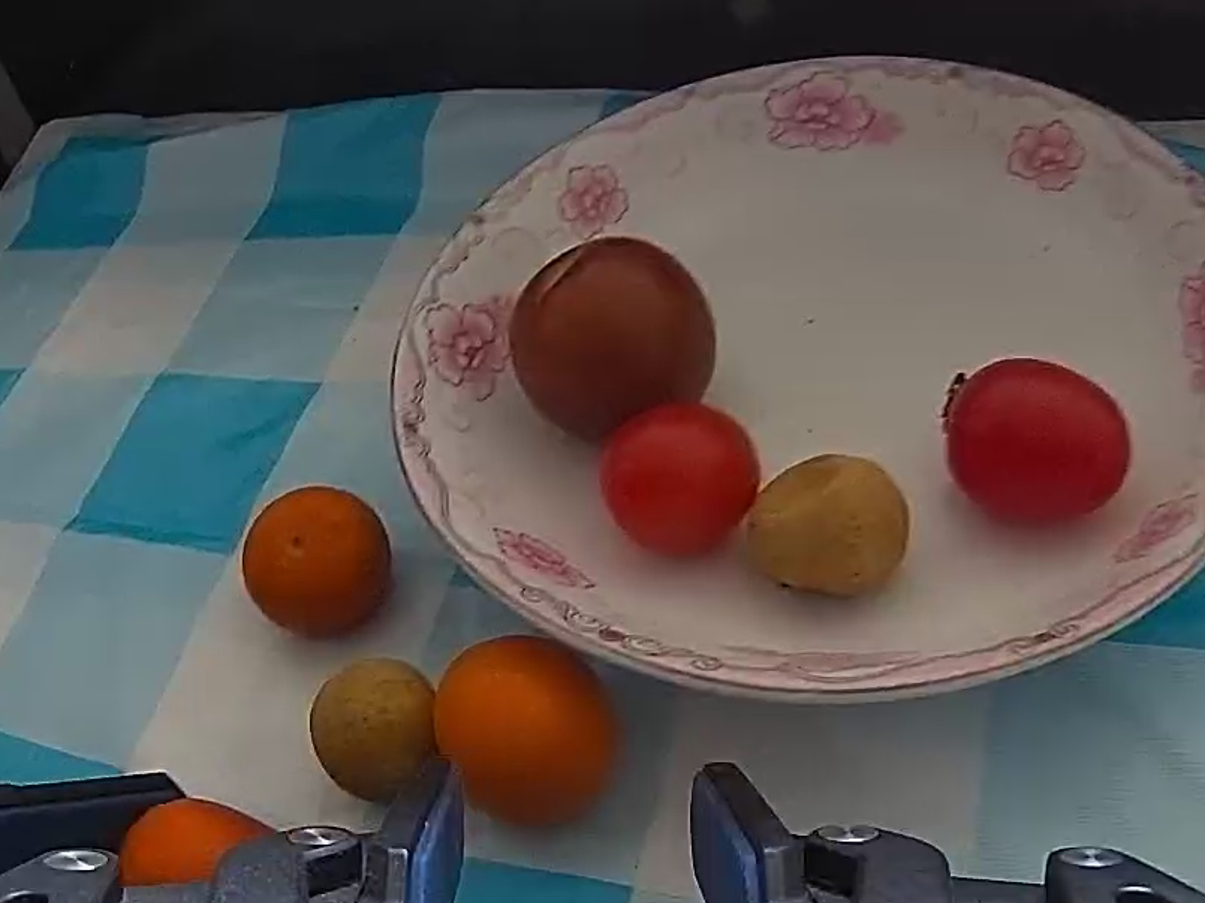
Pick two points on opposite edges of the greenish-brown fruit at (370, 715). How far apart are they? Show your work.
Physical span ≈ 2.6 cm
Opposite edges: (368, 657), (375, 801)
Span in the image = √((375 − 368)² + (801 − 657)²) = 144 px
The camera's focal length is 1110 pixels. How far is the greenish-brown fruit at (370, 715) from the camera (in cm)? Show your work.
Distance = focal length × physical span / span in the image = 1110 × 2.6 / 144 = 20.0 cm
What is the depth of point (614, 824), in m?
0.19
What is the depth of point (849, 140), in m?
0.27
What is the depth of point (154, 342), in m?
0.31
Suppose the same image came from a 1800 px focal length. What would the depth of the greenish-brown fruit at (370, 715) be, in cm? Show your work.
Distance = focal length × physical span / span in the image = 1800 × 2.6 / 144 = 32.5 cm
